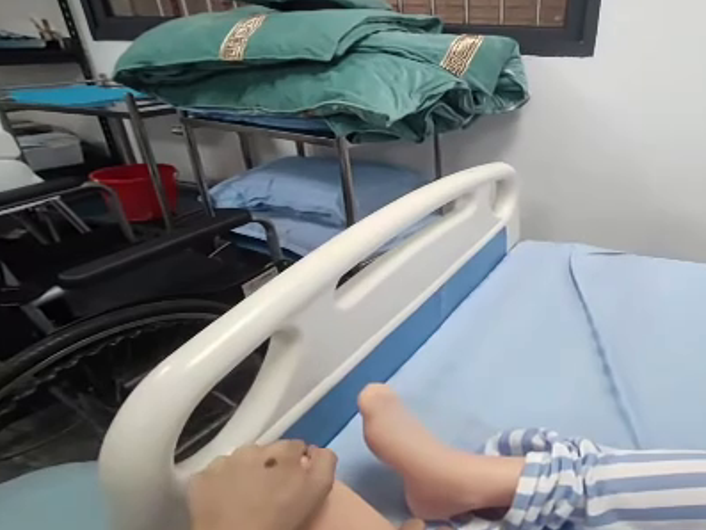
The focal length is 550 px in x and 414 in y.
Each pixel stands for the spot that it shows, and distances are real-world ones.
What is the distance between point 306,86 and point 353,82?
0.501ft

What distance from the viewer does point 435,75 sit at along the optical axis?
1.12 m

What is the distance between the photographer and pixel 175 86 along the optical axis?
1.56 metres

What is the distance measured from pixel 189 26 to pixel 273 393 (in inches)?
48.40

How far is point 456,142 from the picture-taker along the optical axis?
4.993 ft

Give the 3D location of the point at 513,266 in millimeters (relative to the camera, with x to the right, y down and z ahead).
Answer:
(302, 6, 1001)

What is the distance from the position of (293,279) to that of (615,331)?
0.51m

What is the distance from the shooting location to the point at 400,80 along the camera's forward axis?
1099 millimetres

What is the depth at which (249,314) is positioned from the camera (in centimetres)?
51.9

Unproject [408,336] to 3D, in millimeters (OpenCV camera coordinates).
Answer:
(82, 124, 767)

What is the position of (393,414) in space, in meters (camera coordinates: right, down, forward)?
(0.043, 0.174, 0.525)

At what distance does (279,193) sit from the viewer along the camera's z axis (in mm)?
1684

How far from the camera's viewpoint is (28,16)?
7.699 feet

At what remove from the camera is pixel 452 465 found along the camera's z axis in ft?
1.72

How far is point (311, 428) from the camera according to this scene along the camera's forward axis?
630 millimetres
